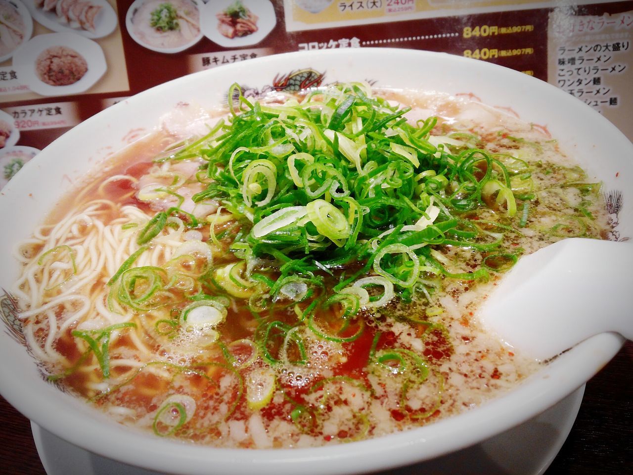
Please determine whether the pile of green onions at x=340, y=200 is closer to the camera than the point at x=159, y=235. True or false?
True.
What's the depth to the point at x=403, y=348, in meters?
I'd say 0.146m.
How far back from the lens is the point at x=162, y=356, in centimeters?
About 14.8cm from the camera.
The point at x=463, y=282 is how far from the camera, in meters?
Its depth is about 0.159m.
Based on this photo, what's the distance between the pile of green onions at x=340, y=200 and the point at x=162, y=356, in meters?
That's roughly 0.065m.
